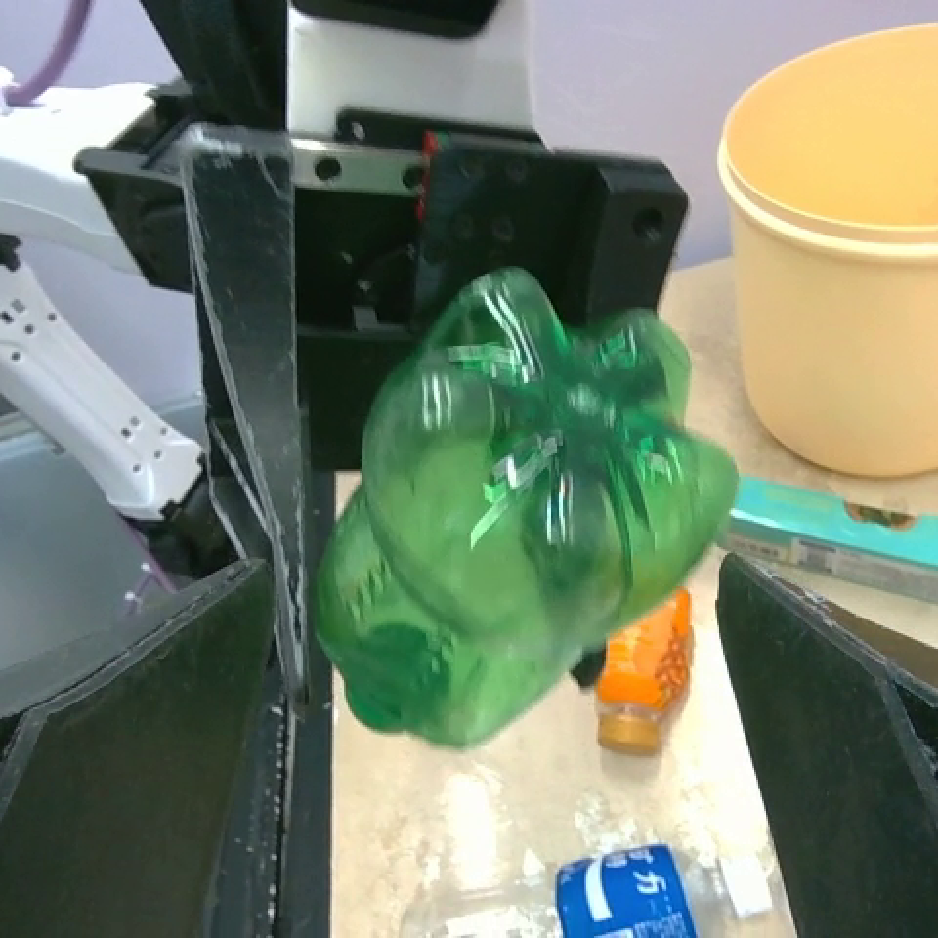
[request] Measure how far the green bottle @ (538,497) is from the gripper's fingertips. Report lengths in m. Tell me briefly.
[reply] About 0.042 metres.
[request] distance left right from fingers to the orange bottle @ (643,679)? Report lengths in m. Tell me briefly.
[reply] Best guess: 0.096 metres right.
[request] how far ahead along the gripper direction is the orange bottle @ (643,679)
Report lengths in m. Tell me briefly.
[reply] 0.142 metres.
